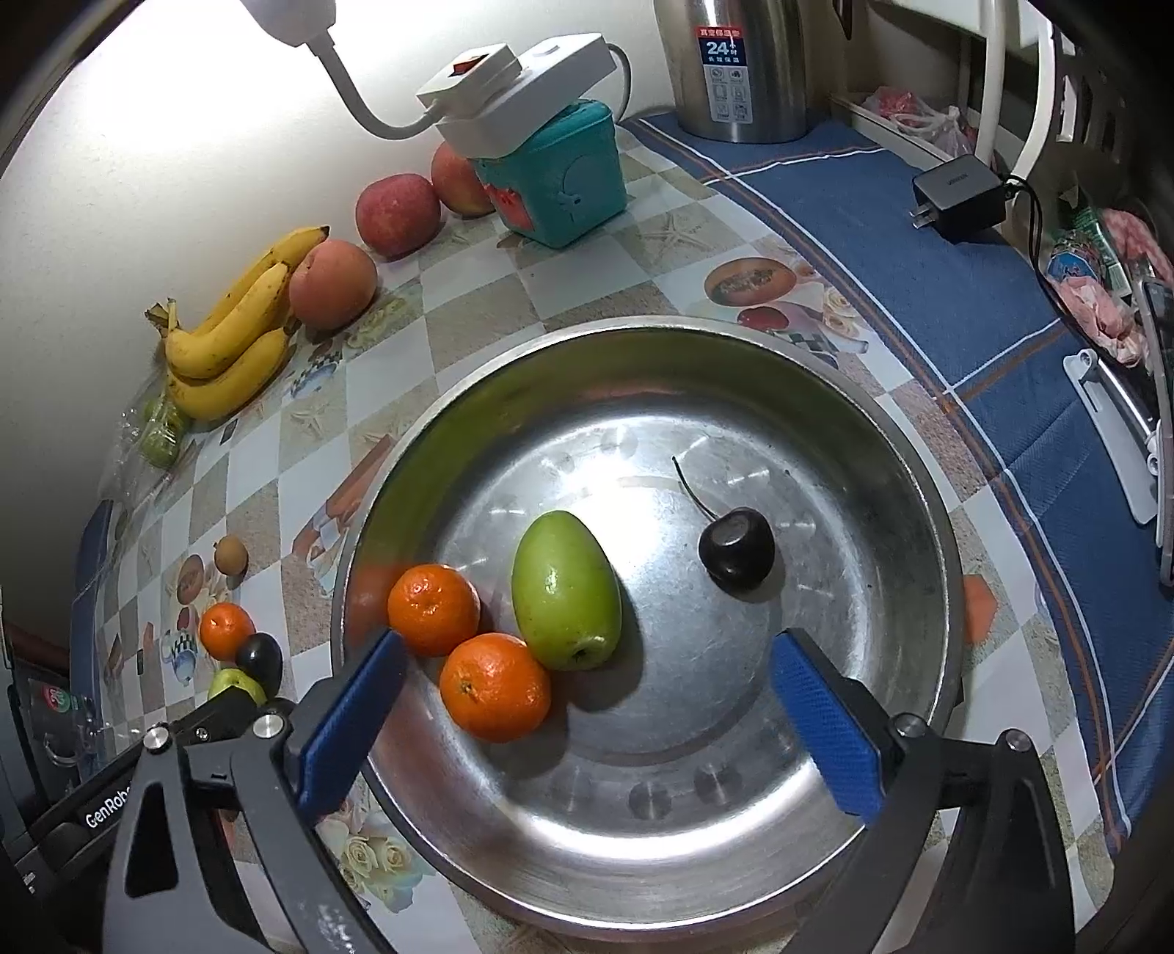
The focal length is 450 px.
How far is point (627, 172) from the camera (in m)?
0.28
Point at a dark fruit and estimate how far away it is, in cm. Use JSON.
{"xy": [258, 657], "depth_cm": 18.5}
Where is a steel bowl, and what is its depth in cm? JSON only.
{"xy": [666, 806], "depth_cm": 13.5}
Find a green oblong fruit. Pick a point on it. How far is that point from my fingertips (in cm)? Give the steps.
Where the fingertips would meet: at (588, 628), depth ~ 12.9 cm
Green oblong fruit: at (564, 588), depth ~ 14.2 cm
Ahead = object depth - fingertip depth = 14.2 - 12.9 = 1.3 cm
Right of the fingertips ~ -0.7 cm
Down from the fingertips ~ -1.0 cm
Straight-line distance = sqrt(ahead**2 + right**2 + down**2) = sqrt(1.3**2 + (-0.7)**2 + (-1.0)**2) = 1.8 cm
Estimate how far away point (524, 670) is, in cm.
14.1
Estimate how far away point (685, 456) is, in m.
0.18
